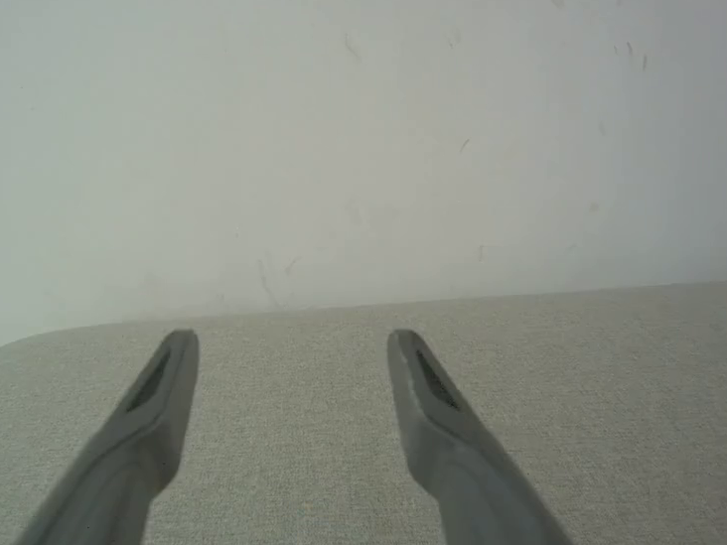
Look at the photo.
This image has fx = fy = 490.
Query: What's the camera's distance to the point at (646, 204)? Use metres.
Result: Around 0.604 metres.
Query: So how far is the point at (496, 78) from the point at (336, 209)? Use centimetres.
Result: Close to 21.8 centimetres.
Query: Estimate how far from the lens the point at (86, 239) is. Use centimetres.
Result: 56.9 centimetres.
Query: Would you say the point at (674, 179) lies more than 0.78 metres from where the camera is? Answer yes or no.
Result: No.
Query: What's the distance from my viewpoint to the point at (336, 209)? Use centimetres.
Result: 57.7 centimetres from the camera.
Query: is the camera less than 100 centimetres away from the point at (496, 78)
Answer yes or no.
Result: Yes.
